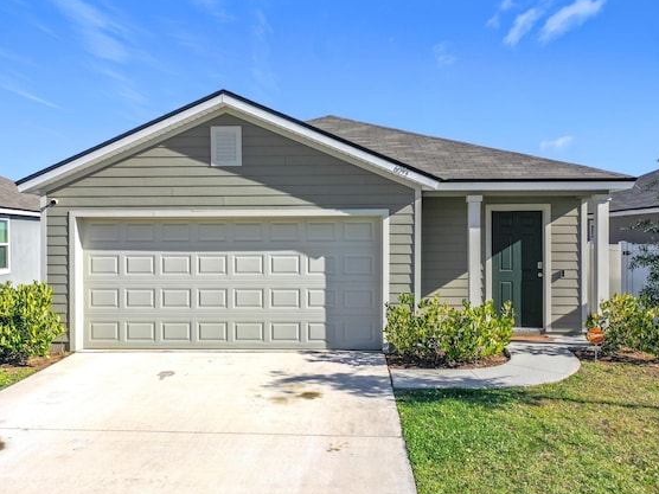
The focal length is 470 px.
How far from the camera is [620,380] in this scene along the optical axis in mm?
6059

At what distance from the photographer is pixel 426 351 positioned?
6870 mm

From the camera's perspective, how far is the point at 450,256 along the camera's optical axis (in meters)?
8.81

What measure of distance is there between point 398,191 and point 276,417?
13.6 feet

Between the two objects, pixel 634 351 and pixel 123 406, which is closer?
pixel 123 406

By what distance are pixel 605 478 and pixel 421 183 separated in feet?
15.7

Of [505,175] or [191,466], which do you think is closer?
[191,466]

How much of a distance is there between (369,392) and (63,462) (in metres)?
3.21

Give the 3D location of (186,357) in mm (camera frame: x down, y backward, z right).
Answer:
(1737, -7399, -2253)

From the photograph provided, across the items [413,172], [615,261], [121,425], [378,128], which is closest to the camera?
[121,425]

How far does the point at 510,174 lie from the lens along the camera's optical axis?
26.1ft

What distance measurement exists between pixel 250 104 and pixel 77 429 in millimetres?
5125

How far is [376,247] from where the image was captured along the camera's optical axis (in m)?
7.74

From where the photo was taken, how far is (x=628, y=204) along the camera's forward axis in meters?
13.8

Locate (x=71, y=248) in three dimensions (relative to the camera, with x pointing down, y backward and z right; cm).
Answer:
(2, -766, -423)

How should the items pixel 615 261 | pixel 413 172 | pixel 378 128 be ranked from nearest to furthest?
pixel 413 172 < pixel 615 261 < pixel 378 128

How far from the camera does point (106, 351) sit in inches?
305

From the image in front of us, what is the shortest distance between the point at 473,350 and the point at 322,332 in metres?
2.39

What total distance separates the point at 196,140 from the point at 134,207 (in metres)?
1.51

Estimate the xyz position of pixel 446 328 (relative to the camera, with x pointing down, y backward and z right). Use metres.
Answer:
(1.15, -6.69, 1.65)

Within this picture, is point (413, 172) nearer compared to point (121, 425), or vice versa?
point (121, 425)

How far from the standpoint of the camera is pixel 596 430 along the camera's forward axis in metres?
4.44

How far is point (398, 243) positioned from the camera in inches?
299
